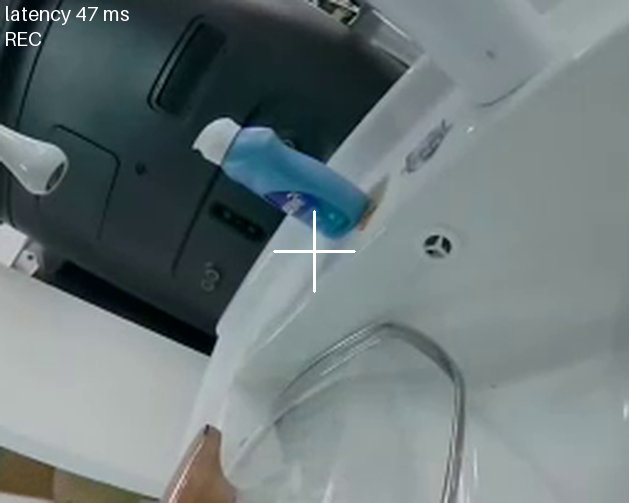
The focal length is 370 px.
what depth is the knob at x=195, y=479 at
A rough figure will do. About 18cm.
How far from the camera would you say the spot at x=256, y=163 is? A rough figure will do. About 25cm.
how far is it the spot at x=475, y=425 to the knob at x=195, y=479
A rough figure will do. About 19cm.
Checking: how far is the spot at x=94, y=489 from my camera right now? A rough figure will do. About 72cm.
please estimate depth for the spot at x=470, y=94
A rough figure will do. About 19cm.
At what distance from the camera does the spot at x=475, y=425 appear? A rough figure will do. About 23cm.
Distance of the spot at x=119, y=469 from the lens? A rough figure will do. About 49cm.
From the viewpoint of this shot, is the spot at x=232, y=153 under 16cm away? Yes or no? No.
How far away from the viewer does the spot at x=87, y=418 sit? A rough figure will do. About 52cm.
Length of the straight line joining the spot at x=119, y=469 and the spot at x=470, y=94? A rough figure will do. About 62cm.
